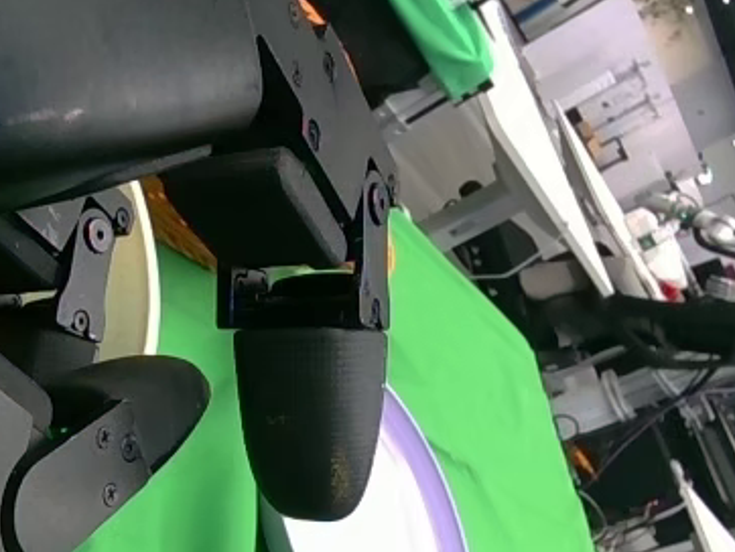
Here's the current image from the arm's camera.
Prompt: Is the spot at pixel (719, 538) at a shallower depth than the spot at pixel (293, 65)? Reply YES or NO.
Response: NO

Prompt: Looking at this photo, what's the depth of the spot at pixel (652, 39) in cm? Just the number.
Response: 576.6

Prompt: Please tell me whether the spot at pixel (681, 459) or the spot at pixel (366, 337) is farther from the camera.
Response: spot at pixel (681, 459)

